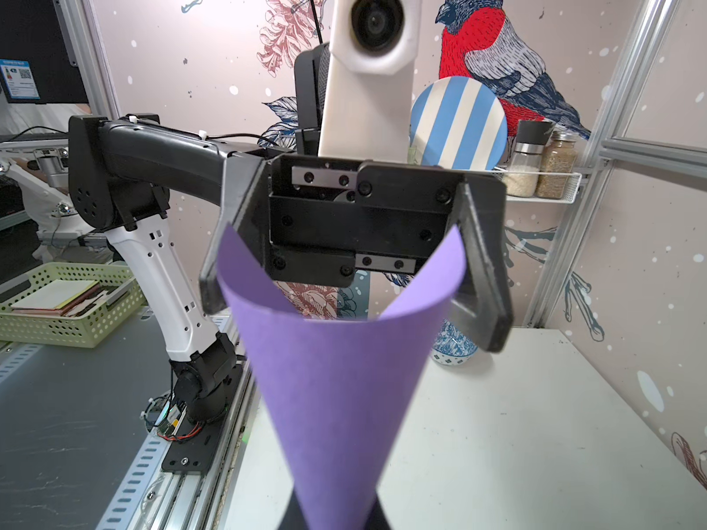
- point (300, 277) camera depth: 16.9 cm.
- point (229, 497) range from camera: 41.4 cm.
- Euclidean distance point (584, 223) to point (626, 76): 27.4 cm.
